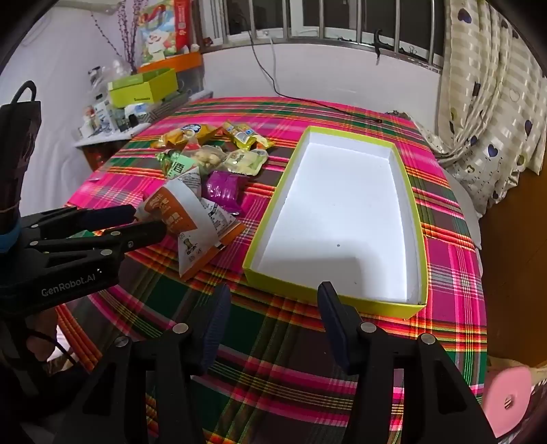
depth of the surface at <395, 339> Maybe 6.6 cm.
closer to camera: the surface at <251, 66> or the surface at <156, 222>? Should be the surface at <156, 222>.
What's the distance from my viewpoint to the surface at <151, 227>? Maybe 13.6 cm.
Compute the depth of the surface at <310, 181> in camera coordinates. Estimated at 26.8 cm.
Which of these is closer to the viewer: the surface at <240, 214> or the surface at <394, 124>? It's the surface at <240, 214>.
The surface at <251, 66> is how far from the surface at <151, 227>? Best guess: 88.7 cm.
